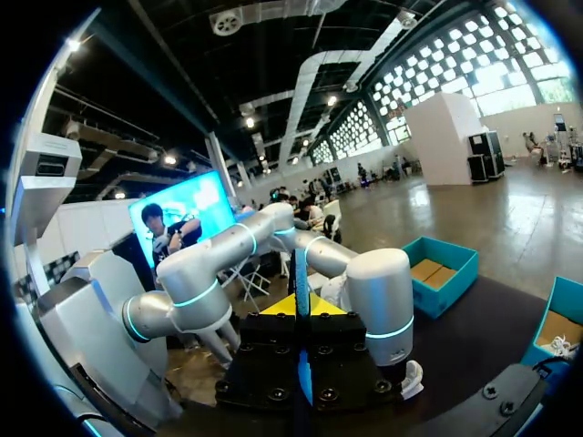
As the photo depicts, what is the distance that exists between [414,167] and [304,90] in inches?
205.31

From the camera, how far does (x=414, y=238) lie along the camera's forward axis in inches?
105.18

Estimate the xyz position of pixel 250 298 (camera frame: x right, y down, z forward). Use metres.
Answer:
(-0.819, 1.139, 2.709)

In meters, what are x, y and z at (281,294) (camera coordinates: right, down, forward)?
(-0.349, 1.056, 2.718)

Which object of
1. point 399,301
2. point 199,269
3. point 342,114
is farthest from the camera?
point 342,114

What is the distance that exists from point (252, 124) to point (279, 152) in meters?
1.882

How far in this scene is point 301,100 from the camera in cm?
583.1

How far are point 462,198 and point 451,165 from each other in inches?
59.37

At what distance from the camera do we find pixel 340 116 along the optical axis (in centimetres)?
764.7

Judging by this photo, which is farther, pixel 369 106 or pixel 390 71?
pixel 369 106

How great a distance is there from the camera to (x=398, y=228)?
3295 mm

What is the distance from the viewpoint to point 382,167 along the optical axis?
760.1 centimetres

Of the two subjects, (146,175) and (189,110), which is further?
(146,175)

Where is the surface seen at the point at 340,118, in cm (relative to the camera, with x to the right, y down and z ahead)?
(162.8, -478.0, 769.9)

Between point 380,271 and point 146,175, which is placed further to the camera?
point 146,175

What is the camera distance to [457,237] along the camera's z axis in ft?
6.922

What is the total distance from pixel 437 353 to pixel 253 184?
811.1cm

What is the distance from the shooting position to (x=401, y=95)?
5308 millimetres

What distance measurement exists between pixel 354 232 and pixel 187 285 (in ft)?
12.898

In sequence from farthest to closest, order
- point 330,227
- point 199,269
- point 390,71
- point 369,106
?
point 369,106 > point 390,71 > point 330,227 > point 199,269

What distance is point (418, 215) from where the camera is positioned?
11.302 ft

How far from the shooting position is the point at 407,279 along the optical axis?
230 millimetres

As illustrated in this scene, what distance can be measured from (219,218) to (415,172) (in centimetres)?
784.5
